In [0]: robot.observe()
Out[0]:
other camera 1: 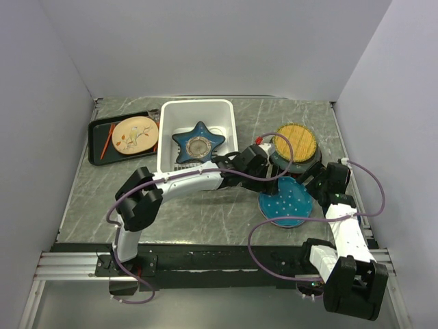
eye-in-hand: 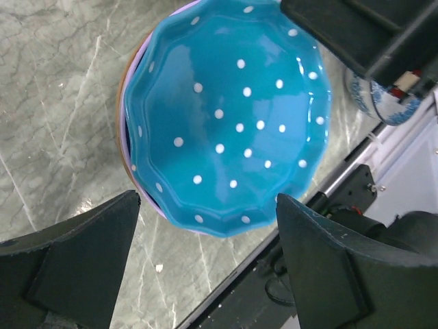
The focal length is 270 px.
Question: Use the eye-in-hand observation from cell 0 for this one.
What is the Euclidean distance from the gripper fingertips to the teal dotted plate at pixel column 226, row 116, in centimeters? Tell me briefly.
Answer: That's about 9.9 centimeters.

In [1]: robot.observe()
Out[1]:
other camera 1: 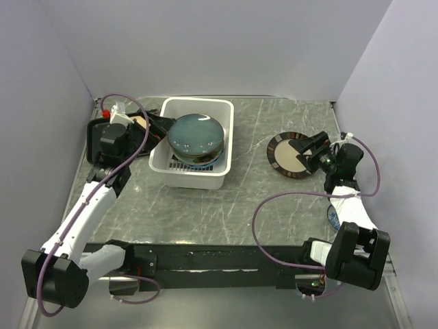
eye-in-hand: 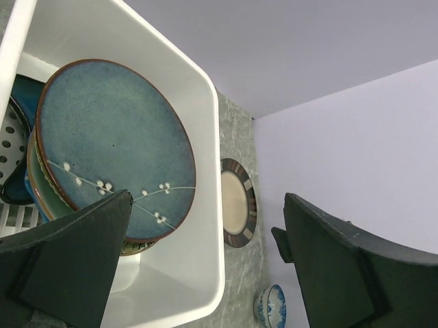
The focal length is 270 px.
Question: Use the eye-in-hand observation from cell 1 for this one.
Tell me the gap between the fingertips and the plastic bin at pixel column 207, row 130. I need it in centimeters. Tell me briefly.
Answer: The plastic bin at pixel column 207, row 130 is 28.1 centimeters away.

